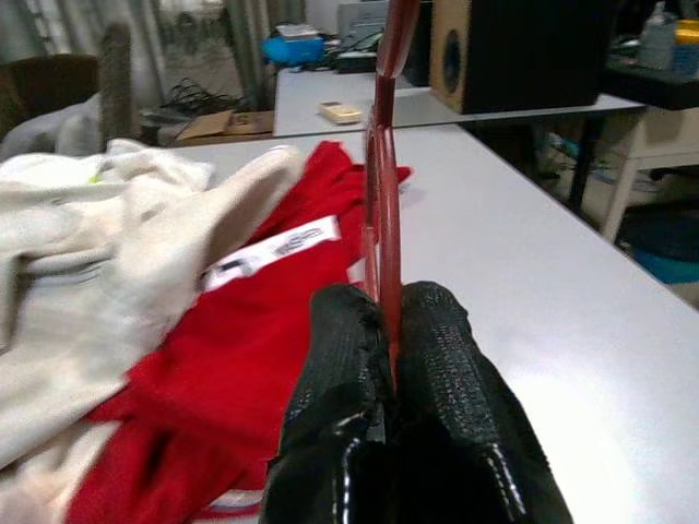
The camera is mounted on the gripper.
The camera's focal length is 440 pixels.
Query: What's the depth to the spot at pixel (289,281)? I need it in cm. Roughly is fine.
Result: 32 cm
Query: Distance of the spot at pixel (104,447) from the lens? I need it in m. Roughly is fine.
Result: 0.24 m
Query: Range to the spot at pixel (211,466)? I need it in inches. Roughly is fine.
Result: 9 in
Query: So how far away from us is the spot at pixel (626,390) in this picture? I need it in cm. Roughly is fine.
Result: 28 cm
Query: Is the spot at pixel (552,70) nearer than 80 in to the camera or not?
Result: yep
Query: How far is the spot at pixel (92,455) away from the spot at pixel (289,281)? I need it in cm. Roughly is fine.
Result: 15 cm
